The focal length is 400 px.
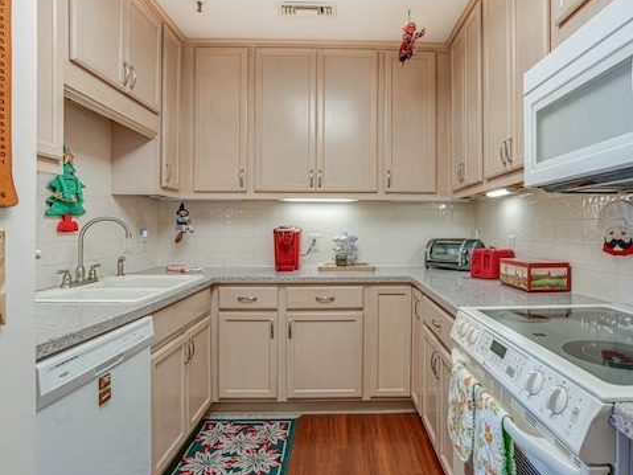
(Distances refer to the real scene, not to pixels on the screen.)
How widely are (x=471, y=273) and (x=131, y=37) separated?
2172mm

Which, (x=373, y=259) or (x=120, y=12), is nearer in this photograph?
(x=120, y=12)

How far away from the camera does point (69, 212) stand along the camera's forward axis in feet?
6.78

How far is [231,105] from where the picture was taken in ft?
8.89

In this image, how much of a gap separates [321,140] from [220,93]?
0.72m

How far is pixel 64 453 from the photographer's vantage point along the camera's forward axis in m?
1.12

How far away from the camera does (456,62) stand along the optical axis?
2.45 m

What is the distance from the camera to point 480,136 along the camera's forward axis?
2.04 metres

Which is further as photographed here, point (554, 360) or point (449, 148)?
point (449, 148)

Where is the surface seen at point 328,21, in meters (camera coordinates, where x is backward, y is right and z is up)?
(-2.40, 0.08, 1.26)

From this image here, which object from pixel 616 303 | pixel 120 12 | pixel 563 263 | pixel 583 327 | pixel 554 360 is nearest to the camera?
pixel 554 360

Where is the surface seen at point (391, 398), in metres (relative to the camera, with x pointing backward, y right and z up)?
(-2.45, 0.47, -1.00)

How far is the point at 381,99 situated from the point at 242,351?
71.8 inches

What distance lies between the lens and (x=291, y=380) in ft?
8.13

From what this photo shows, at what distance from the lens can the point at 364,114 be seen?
266 cm

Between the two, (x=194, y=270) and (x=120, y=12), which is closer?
(x=120, y=12)

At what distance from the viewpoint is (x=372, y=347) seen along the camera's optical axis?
245cm

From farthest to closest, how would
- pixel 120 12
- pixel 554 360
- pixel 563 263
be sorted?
pixel 120 12 > pixel 563 263 > pixel 554 360

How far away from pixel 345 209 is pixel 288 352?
109 centimetres

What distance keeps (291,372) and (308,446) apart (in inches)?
18.2

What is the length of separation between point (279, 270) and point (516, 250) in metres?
1.48

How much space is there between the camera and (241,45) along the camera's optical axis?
269 centimetres

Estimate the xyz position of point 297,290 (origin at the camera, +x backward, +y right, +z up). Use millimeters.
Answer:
(-2459, -103, -320)
